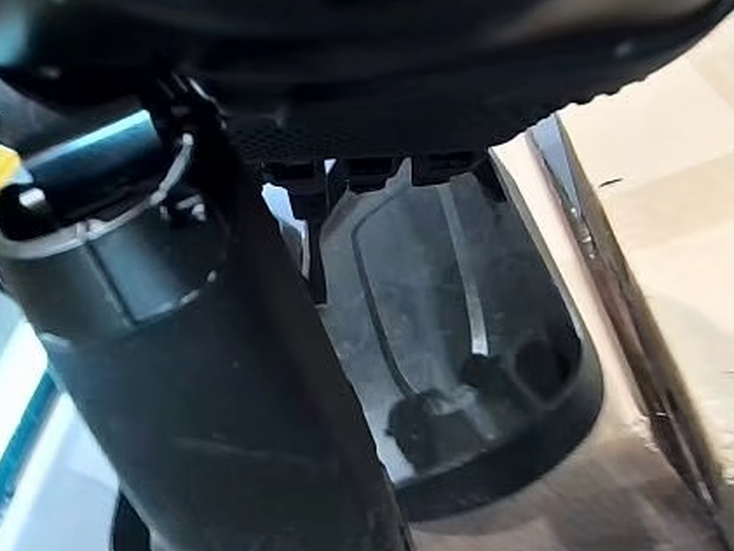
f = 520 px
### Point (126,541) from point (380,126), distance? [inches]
12.3in

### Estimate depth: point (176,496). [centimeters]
6.5cm

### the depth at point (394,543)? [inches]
3.3in

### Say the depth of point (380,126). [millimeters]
69mm

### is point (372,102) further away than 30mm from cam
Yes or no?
yes

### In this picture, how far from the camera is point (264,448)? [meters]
0.066m

